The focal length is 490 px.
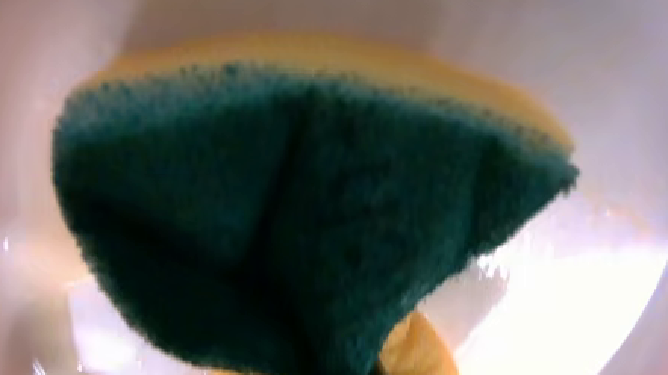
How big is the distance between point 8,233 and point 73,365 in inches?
1.23

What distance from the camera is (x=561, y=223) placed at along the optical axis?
121 millimetres

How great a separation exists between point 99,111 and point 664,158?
0.13m

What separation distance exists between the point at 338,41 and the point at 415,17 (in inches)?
0.63

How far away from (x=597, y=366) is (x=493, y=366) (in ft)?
0.13

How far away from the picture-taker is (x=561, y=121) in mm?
110

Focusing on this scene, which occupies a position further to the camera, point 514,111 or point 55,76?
point 514,111

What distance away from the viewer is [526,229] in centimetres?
11.9

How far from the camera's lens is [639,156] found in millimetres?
120

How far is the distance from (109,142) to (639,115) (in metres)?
0.12

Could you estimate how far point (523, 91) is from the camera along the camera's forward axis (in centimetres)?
10.5

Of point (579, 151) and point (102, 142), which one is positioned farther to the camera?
point (579, 151)

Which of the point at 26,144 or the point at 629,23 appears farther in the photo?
the point at 629,23

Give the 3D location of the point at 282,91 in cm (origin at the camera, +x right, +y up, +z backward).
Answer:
(-0.9, 1.6, -8.5)

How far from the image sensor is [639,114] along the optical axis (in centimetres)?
11.5

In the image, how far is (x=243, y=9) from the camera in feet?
0.28

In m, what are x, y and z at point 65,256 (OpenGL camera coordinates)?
(-0.051, -0.013, -0.093)

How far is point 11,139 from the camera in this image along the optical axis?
84 millimetres

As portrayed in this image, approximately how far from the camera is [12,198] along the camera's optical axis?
0.09 meters

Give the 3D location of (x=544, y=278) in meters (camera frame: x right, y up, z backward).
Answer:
(0.055, -0.024, -0.126)
